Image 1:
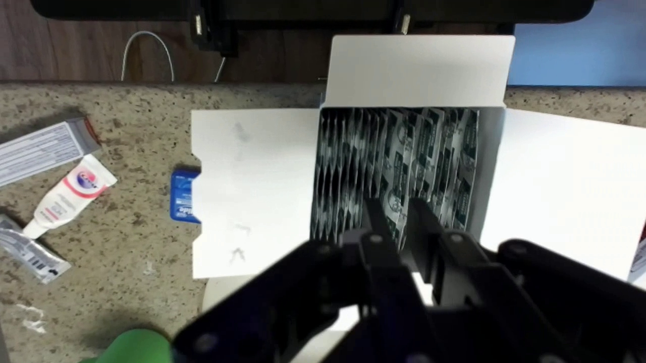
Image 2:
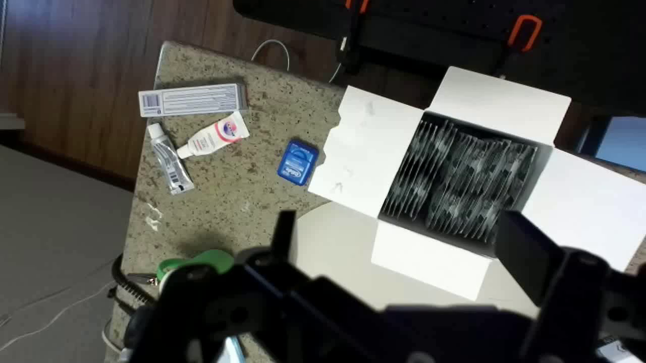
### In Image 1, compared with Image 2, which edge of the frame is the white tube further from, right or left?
right

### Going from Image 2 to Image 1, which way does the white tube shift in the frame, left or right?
left

